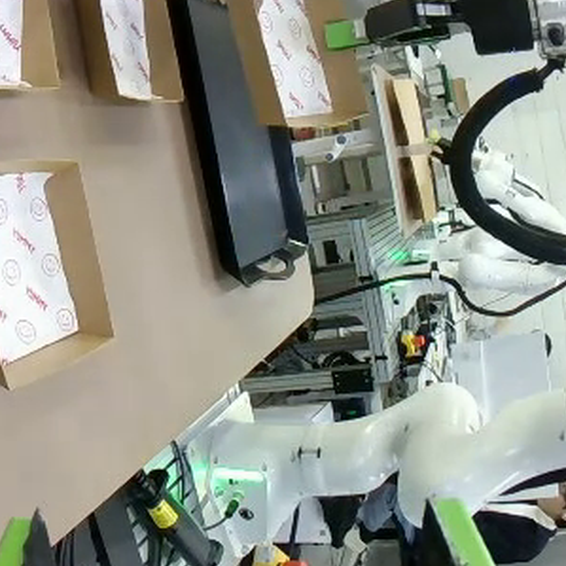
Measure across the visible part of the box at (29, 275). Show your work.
Physical span ≈ 15.7 cm
Edge pixels: (6, 162), (49, 373)
Span in the image = √((49 - 6)² + (373 - 162)²) = 215 px
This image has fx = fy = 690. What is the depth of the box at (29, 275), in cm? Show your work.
Depth = focal length · physical span / span in the image = 690 · 15.7 / 215 = 50.4 cm
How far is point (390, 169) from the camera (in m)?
2.26
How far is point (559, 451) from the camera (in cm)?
78.0
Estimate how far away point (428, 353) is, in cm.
275.6
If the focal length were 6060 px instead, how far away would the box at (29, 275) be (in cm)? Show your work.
Depth = focal length · physical span / span in the image = 6060 · 15.7 / 215 = 442.5 cm
